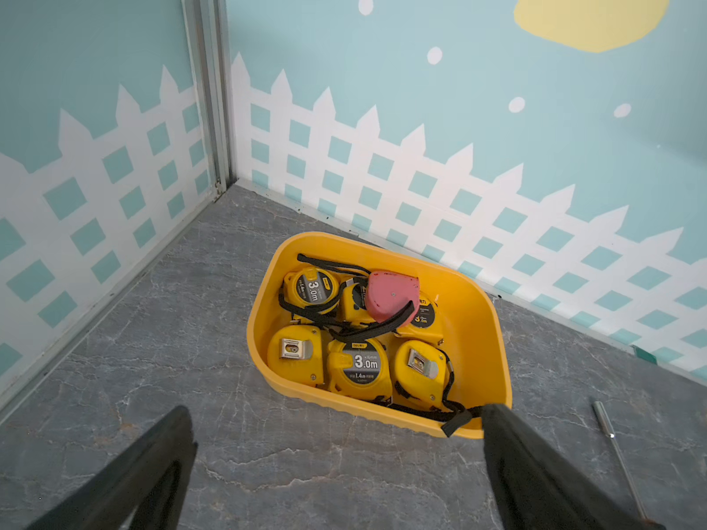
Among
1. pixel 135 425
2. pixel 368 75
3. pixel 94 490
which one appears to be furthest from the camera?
pixel 368 75

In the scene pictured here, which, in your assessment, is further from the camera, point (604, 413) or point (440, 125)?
point (604, 413)

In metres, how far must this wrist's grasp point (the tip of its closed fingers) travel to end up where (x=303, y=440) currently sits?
0.208

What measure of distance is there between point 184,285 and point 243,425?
0.529 feet

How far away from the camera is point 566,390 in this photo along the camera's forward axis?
0.375 meters

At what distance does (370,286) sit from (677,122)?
310mm

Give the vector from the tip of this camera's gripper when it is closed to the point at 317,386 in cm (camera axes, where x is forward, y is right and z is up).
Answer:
(19.3, -3.0, -6.2)

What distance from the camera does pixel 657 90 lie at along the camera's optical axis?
269 mm

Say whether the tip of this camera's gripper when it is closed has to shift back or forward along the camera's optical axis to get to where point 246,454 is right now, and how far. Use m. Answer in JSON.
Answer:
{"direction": "forward", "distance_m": 0.158}

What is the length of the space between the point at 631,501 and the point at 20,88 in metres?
0.618

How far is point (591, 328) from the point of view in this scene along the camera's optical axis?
1.551 feet

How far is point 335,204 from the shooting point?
0.457m

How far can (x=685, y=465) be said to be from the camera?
355 millimetres

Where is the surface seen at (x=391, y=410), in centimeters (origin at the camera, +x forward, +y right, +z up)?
(24.2, 2.9, -10.9)

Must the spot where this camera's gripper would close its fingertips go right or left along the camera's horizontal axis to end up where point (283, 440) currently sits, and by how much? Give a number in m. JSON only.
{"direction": "left", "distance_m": 0.058}

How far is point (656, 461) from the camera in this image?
1.146 feet

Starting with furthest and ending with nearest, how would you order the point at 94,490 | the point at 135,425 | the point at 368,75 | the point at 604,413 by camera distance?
the point at 604,413 > the point at 368,75 > the point at 135,425 > the point at 94,490

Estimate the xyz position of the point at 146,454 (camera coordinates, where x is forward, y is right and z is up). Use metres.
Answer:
(0.072, -0.052, -0.044)

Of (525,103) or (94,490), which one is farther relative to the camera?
(525,103)

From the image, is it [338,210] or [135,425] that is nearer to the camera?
[135,425]

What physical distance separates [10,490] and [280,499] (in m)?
0.196

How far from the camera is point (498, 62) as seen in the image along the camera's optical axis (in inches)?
11.16

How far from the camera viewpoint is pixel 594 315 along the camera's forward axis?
45.8 centimetres

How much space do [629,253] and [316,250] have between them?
0.377 metres

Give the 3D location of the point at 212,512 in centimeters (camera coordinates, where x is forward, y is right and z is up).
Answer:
(22.7, -11.0, -17.9)

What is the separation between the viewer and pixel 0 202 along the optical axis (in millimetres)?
202

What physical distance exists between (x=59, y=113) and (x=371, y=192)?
331 millimetres
